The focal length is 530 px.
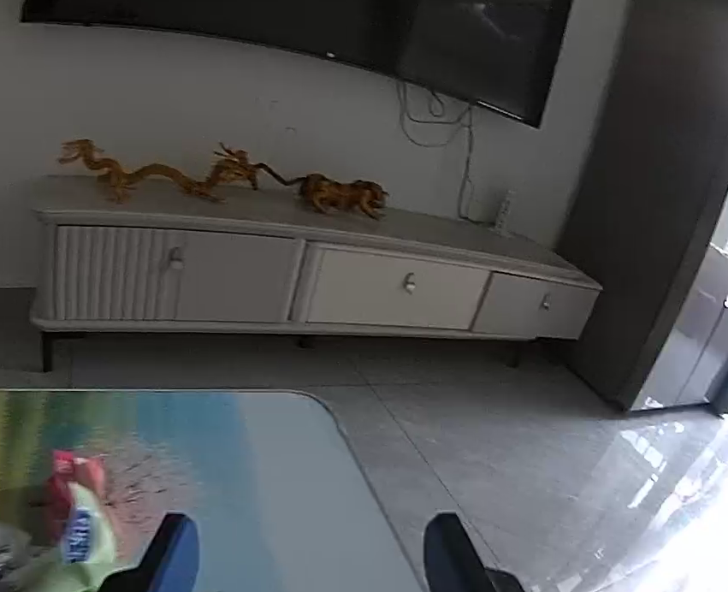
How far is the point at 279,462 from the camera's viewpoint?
387 millimetres

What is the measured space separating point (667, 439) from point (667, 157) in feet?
3.42

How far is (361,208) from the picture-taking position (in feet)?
4.79

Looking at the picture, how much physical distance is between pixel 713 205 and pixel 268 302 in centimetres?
147.7

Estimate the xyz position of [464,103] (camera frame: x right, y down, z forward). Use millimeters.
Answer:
(335, -634, 1624)

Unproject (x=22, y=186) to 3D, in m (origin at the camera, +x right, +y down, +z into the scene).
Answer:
(-0.857, -0.321, 1.129)

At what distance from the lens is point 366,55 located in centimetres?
135.2

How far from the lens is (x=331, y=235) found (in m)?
1.29

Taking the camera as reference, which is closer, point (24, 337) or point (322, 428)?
point (322, 428)

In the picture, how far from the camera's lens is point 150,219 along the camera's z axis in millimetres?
1064

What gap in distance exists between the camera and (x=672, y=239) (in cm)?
162.6

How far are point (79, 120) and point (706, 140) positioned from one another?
1.92 m

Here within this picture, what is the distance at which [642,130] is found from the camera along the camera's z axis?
68.42 inches

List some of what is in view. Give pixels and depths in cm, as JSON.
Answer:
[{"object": "dark tall cabinet", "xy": [705, 196], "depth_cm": 150.8}, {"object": "white TV cabinet", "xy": [303, 281], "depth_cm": 131.8}]

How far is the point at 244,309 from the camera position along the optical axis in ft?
4.17

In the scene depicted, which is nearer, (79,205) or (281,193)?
(79,205)

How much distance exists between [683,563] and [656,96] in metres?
1.58

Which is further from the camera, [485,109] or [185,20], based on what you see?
[485,109]
